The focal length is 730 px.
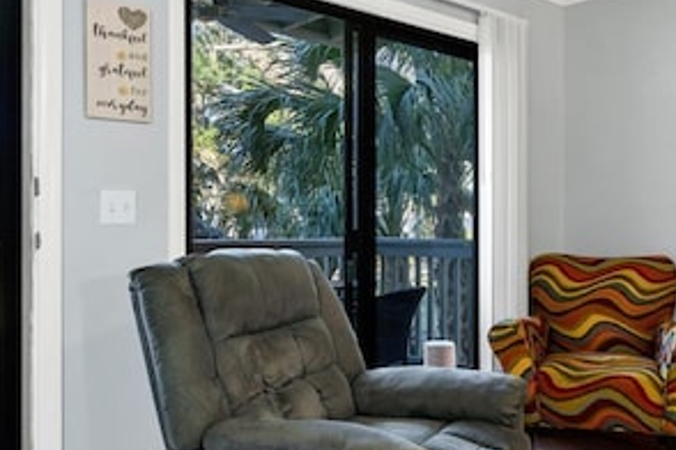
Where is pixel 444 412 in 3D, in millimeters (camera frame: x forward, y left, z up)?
(2190, -335, -582)

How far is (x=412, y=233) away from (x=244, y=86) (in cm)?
108

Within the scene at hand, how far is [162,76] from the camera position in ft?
8.90

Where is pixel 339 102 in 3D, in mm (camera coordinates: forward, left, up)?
(3306, -22, 540)

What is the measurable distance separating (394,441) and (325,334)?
81 cm

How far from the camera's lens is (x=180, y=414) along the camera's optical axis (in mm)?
1873

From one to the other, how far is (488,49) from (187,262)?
7.38 ft

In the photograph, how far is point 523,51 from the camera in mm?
3843

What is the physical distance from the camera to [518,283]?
147 inches

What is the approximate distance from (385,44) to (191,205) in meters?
1.23

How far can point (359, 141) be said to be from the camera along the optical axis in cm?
332

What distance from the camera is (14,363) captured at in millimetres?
2527

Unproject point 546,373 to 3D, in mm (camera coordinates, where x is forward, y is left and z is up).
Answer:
(3042, -913, -648)

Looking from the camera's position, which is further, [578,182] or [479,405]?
[578,182]

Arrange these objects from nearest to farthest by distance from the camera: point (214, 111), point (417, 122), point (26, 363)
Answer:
point (26, 363) < point (214, 111) < point (417, 122)

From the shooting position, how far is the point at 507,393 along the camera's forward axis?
6.93 feet

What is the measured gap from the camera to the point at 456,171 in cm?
378

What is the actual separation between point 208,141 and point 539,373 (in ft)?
5.54

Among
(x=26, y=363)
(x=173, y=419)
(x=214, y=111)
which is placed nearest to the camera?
(x=173, y=419)

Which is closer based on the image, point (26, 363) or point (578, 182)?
point (26, 363)

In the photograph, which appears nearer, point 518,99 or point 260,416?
point 260,416

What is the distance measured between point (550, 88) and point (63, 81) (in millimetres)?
2659

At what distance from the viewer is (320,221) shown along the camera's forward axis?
10.6 ft
